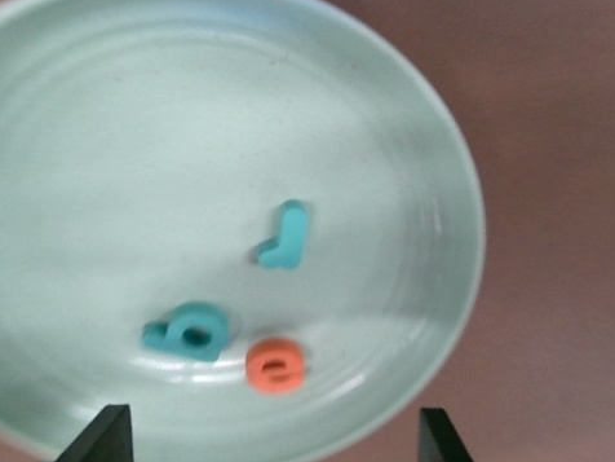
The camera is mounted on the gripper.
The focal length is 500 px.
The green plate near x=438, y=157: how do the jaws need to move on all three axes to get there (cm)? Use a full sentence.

The gripper-frame move from the fingertips to the green plate is 5.3 cm right, 8.6 cm up and 1.2 cm forward.

